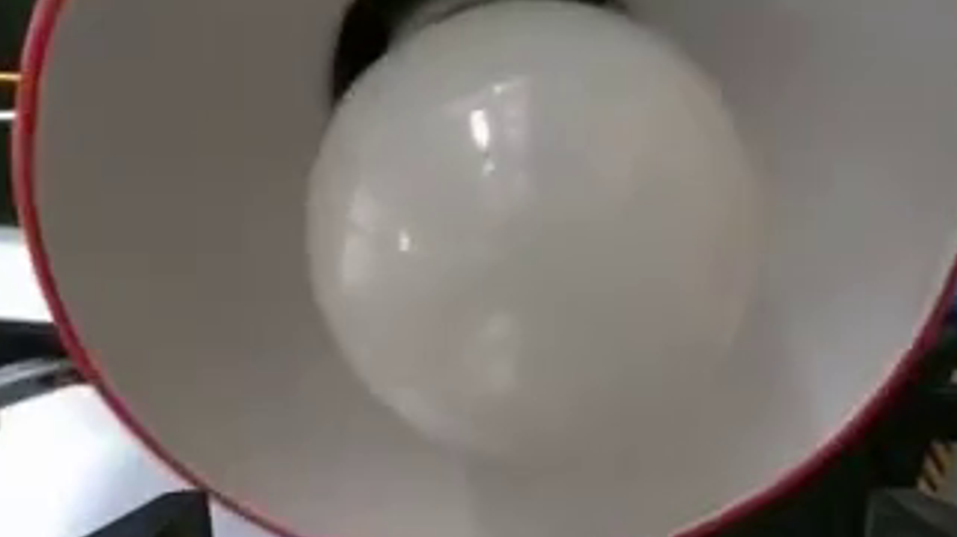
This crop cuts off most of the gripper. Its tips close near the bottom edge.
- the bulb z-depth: 13 centimeters
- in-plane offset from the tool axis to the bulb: left 0 centimeters and up 3 centimeters
